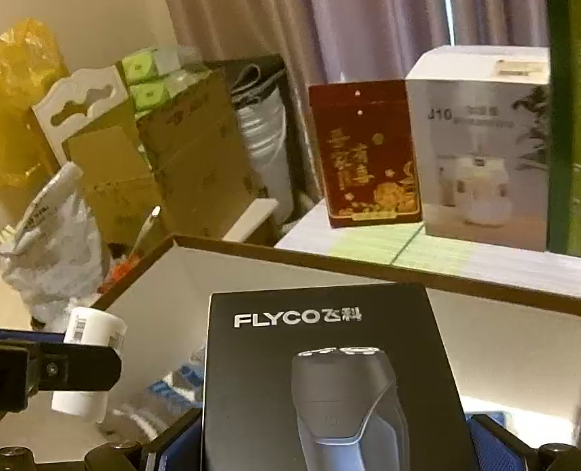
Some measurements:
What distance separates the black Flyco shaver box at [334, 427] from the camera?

12 cm

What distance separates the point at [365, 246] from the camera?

55 cm

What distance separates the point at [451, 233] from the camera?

52 cm

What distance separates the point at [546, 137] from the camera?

40 cm

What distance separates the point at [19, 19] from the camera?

133 cm

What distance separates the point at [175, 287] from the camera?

44 cm

